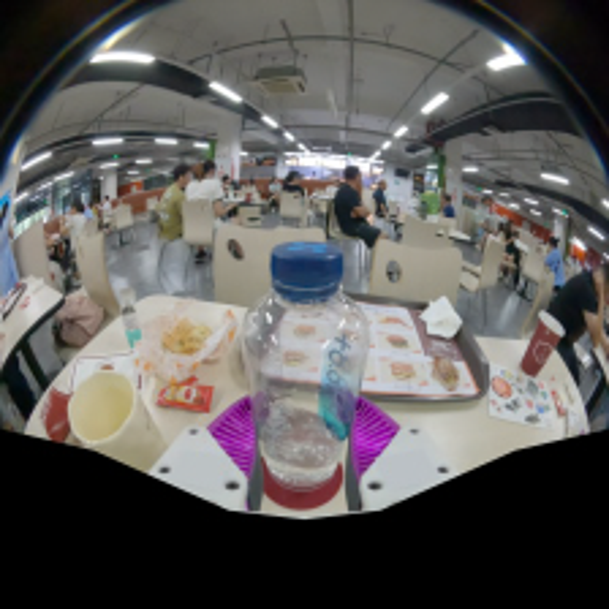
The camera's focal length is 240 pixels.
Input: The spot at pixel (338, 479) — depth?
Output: About 7.6 inches.
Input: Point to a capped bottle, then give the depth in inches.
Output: (303, 368), 3.2 inches
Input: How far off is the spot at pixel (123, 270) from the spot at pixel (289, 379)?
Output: It comes to 146.0 inches.
